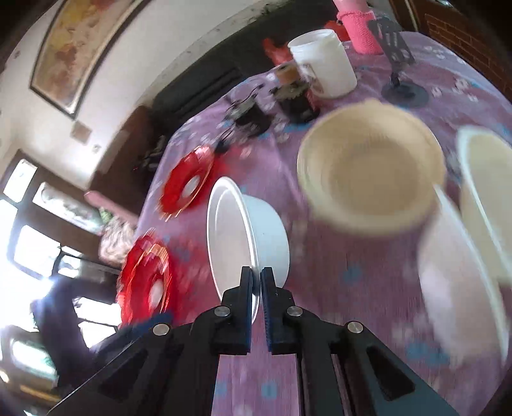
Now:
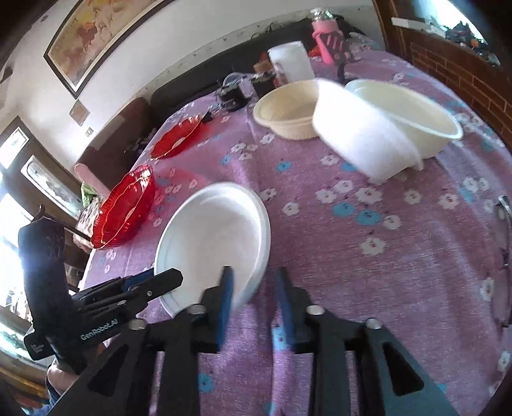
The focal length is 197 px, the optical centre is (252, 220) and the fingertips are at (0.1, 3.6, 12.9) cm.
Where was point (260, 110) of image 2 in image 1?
[305, 165]
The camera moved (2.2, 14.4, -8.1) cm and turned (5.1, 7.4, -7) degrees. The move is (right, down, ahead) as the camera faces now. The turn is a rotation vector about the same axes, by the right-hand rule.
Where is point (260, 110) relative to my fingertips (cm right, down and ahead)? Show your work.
Same point in image 1: (305, 165)
Lens distortion: too large to triangulate
Estimated depth ≈ 27.4 cm
Right of the camera ≈ 1.2 cm
Down from the camera ≈ -17.3 cm
From the fingertips = (right, down, depth) - fingertips = (1.2, -17.3, 27.4) - (0.1, 3.6, 12.9) = (1.1, -20.9, 14.5) cm
Between the fingers? no
